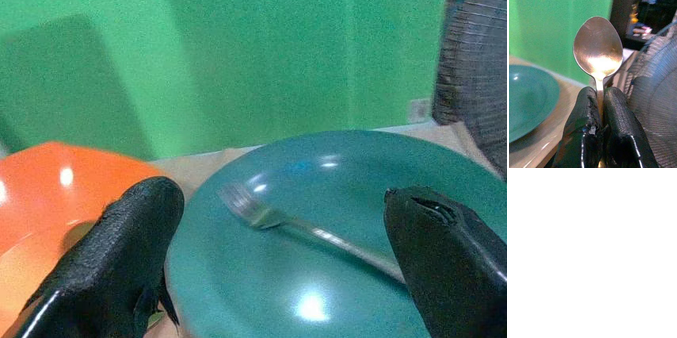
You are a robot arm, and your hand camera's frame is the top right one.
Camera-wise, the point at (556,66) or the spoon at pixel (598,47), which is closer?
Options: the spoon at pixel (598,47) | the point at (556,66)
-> the spoon at pixel (598,47)
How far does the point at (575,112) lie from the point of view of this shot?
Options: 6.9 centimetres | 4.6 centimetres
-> 6.9 centimetres
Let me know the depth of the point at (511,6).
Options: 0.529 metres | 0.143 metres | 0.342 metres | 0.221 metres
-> 0.342 metres
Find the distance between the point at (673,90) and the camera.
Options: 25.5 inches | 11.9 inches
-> 11.9 inches
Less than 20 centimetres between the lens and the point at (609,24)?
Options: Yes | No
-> Yes
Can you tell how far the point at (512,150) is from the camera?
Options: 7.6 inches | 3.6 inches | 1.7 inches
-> 7.6 inches
